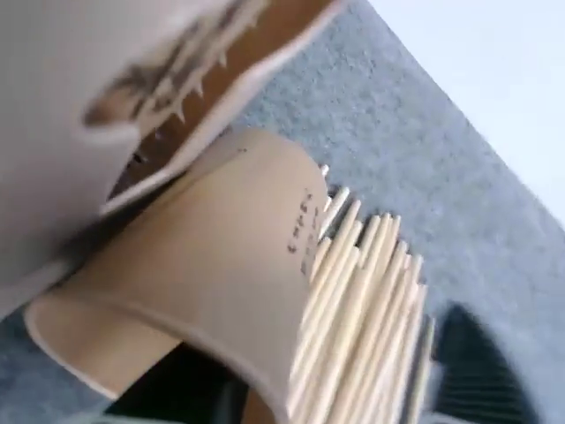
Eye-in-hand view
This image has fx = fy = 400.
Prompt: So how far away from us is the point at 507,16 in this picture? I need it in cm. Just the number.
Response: 28

